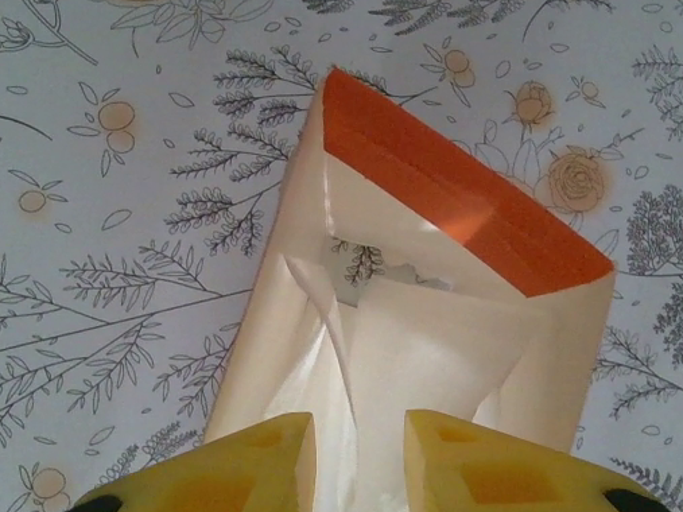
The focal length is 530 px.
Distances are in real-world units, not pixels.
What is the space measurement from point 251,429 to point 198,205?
130mm

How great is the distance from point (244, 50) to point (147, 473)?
6.93 inches

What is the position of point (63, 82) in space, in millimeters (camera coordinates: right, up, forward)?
(-104, 65, 195)

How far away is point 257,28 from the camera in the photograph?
0.21 meters

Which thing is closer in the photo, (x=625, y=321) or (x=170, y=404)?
(x=170, y=404)

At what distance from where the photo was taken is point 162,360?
0.19 m

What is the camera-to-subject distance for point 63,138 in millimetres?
193

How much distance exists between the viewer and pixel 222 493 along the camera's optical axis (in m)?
0.07

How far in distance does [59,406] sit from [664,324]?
245 mm

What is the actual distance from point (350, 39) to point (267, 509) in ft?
0.64

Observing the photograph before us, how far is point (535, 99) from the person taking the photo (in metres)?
0.23

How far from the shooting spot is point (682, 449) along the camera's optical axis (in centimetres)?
22.4

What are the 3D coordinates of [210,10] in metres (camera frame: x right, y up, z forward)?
(-0.052, 0.098, 0.206)

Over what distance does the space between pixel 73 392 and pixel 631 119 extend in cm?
25.7

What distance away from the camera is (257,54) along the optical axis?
20.8cm

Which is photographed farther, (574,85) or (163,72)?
(574,85)

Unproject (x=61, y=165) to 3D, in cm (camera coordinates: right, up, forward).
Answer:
(-10.2, 3.3, 19.2)

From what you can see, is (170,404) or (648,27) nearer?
(170,404)

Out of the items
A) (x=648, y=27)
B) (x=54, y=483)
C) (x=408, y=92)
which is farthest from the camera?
(x=648, y=27)

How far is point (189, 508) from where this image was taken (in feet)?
0.23

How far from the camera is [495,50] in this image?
22.6 centimetres

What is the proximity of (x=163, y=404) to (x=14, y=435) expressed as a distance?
49mm

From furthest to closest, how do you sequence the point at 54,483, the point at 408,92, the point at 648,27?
the point at 648,27, the point at 408,92, the point at 54,483
